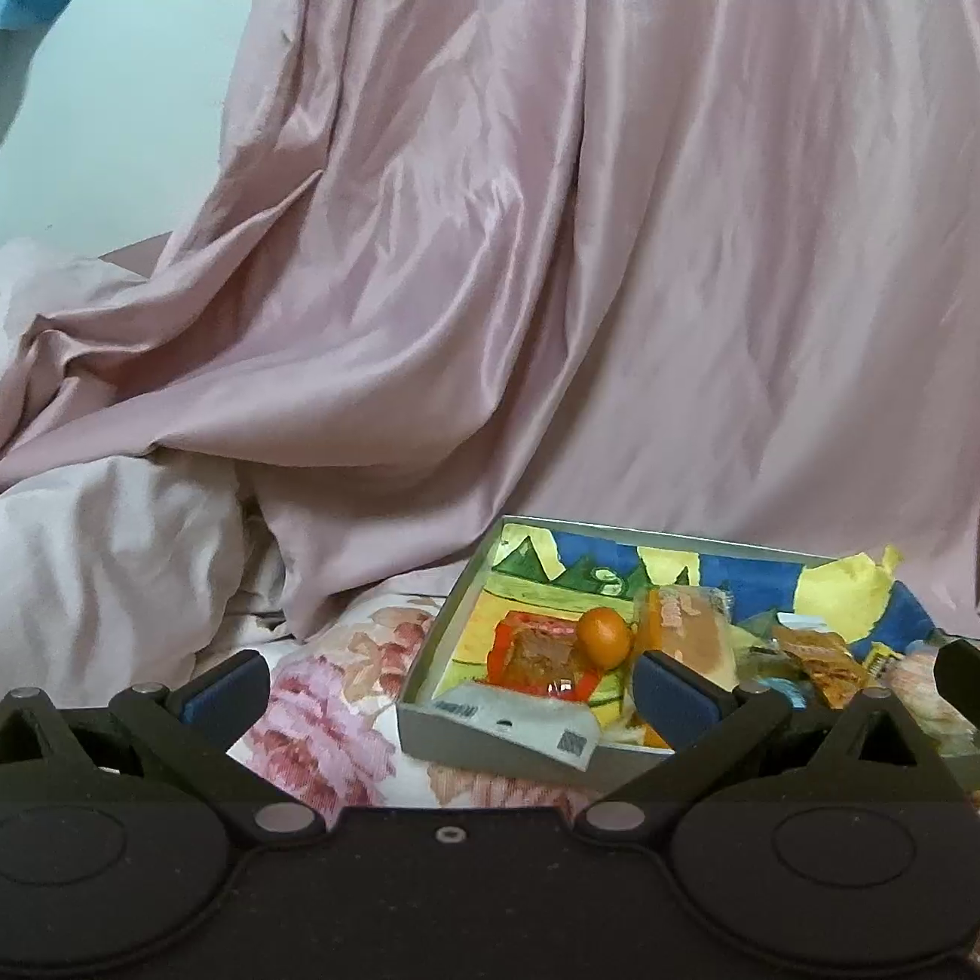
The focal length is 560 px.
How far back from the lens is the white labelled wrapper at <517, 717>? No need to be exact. 24 cm
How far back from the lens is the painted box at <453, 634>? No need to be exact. 34 cm
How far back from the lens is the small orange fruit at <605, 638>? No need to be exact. 30 cm
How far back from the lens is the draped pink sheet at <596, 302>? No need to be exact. 40 cm
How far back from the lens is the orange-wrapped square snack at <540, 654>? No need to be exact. 29 cm
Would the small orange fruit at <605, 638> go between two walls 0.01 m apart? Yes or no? no
